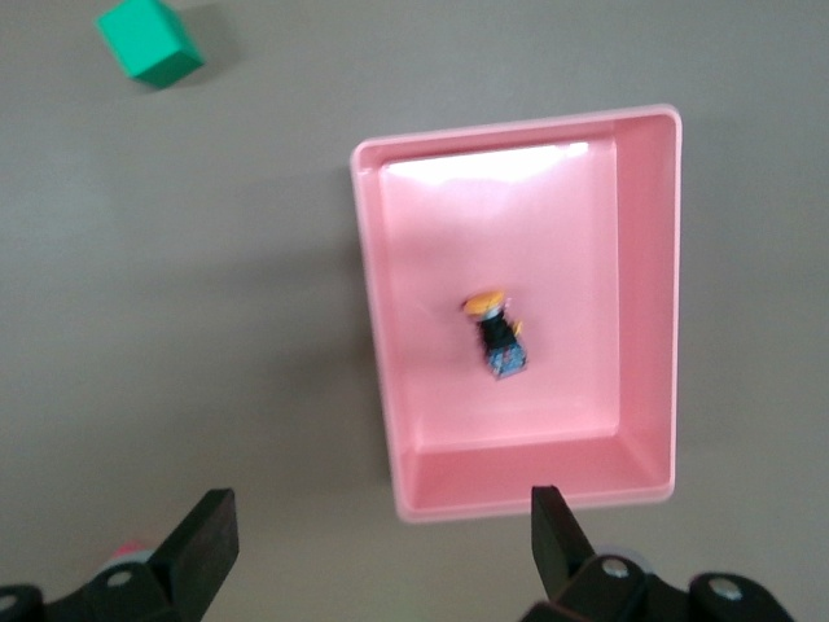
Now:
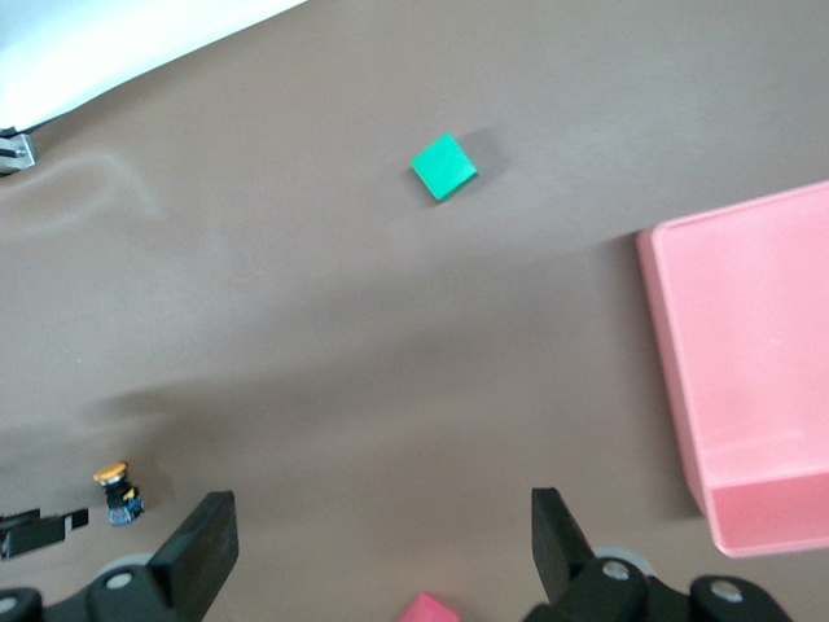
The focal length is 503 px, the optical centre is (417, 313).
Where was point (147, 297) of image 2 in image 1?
out of view
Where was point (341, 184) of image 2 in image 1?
[30, 40]
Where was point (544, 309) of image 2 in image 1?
[272, 237]
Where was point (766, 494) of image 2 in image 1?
[475, 462]
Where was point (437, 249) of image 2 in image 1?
[151, 147]
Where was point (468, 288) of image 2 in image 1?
[186, 200]
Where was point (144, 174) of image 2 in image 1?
out of view
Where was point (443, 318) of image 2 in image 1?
[156, 231]
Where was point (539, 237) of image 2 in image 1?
[271, 152]
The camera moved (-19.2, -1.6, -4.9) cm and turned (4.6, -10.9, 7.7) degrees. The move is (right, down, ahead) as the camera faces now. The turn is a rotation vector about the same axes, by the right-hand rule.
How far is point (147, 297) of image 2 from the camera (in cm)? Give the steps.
Match in image 1: out of view, so can't triangulate
Depth by eye ≈ 63.7 cm
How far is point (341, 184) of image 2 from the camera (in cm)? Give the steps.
Match in image 1: (30, 40)
Lens distortion: small
With the camera's turn undone = (30, 40) rotated by (-4.6, 10.9, -7.7) degrees = (149, 158)
Disparity in x = 149 - 341 = -192 px
Pixels from centre = 149 - 417 = -268 px
Depth = (focal length * move right - pixels from centre * move ahead) / disparity = (503 * (-19.2) - (-268) * (-4.9)) / (-192) = (-9657.6 - 1313.2) / (-192) = -10970.8 / (-192) = 57.1 cm
